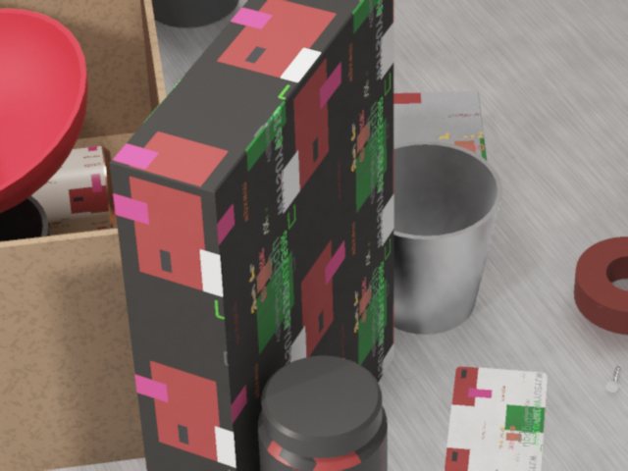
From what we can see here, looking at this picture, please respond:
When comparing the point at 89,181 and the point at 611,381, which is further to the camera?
the point at 89,181

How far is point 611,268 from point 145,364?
372mm

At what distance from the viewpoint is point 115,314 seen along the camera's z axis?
1057 millimetres

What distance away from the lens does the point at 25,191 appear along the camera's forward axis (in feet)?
3.543

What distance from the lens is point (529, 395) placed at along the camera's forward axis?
1.161m

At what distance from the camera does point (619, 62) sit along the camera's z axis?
1.404m

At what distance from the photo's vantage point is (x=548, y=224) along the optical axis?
4.186ft

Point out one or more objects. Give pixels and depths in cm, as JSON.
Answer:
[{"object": "jar", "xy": [323, 418], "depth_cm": 95.4}]

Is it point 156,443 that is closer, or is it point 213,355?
point 213,355

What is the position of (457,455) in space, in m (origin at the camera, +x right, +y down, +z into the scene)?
(0.082, 0.125, 1.127)

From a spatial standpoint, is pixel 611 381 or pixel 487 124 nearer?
pixel 611 381

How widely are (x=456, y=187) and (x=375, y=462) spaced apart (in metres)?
0.283

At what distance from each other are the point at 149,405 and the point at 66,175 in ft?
0.962

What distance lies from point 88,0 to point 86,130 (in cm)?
10.6

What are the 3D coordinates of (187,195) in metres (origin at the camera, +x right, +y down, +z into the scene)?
(-0.056, -0.018, 0.878)

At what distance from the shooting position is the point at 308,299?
1.019 metres

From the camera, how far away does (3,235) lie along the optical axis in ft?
3.844

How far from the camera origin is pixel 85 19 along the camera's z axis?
4.223ft
